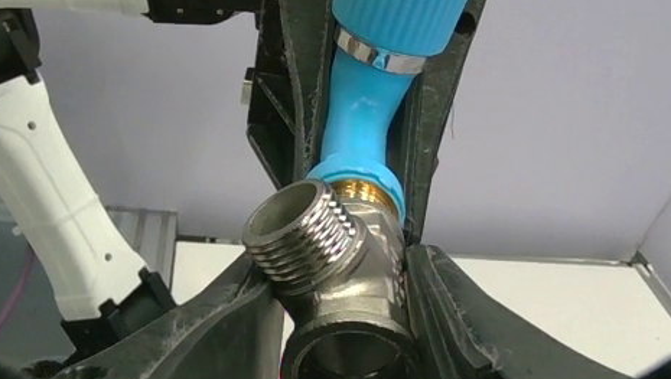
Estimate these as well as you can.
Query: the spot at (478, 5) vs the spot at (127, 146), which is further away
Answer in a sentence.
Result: Between the spot at (478, 5) and the spot at (127, 146), the greater distance from the camera belongs to the spot at (127, 146).
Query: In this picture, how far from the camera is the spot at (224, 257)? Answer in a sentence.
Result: From the viewpoint of this photo, the spot at (224, 257) is 80.5 cm away.
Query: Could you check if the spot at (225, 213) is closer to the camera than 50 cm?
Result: No.
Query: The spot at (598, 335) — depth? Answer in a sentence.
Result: The spot at (598, 335) appears at a camera distance of 81.9 cm.
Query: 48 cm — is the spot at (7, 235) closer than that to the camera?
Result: No.
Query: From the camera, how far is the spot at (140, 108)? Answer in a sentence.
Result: The camera is separated from the spot at (140, 108) by 75.1 cm.
